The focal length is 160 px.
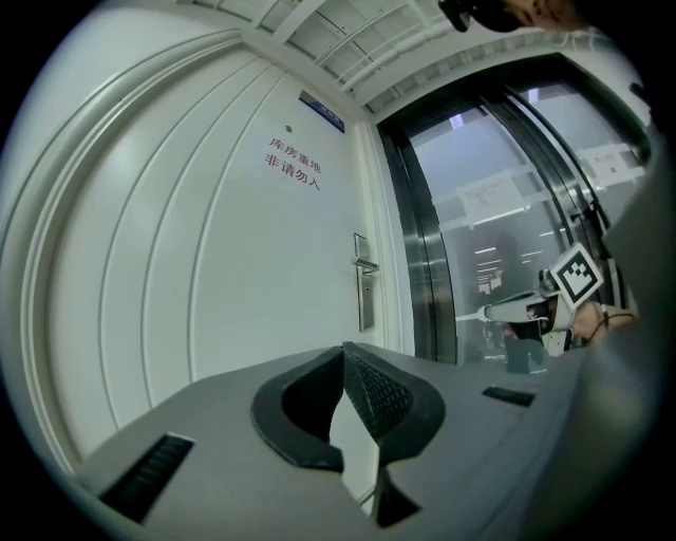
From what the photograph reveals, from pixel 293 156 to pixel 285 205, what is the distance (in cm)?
18.9

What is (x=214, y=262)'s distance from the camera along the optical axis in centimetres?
24.1

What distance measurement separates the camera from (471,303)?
2.137 feet

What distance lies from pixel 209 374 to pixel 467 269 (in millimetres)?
1021

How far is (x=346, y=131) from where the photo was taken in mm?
734

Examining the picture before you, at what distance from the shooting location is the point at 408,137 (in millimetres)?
1025

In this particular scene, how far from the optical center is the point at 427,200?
34.74 inches

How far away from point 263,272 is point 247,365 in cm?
18.2

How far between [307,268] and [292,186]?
0.233 metres

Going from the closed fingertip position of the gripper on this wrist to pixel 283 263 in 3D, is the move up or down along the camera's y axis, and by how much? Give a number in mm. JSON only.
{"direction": "up", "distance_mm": 63}

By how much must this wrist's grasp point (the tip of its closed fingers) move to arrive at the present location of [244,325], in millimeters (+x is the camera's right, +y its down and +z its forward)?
(-182, 53, 146)

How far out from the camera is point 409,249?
0.820 meters

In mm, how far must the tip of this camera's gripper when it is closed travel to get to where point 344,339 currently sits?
348

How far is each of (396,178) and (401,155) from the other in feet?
1.003

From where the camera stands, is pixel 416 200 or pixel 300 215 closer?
pixel 300 215

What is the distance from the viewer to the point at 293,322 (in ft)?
1.077

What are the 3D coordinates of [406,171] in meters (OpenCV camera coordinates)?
(0.480, -0.698, 0.998)

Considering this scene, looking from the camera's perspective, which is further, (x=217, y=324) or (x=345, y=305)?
(x=345, y=305)

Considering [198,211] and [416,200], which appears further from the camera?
[416,200]

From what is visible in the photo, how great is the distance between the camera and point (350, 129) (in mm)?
774

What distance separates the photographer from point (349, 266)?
0.502 metres

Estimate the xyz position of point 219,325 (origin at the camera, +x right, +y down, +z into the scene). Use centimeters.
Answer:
(-20.6, 10.0, 22.5)

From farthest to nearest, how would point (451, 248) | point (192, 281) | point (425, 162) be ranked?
point (425, 162), point (451, 248), point (192, 281)

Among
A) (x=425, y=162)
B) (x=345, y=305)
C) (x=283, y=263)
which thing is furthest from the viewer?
(x=425, y=162)

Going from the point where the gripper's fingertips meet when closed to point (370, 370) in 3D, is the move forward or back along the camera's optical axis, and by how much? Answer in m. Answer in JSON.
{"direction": "back", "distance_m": 0.032}

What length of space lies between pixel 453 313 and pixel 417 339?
23.4 cm

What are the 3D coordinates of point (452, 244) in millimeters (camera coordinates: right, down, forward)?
(618, -128, 759)
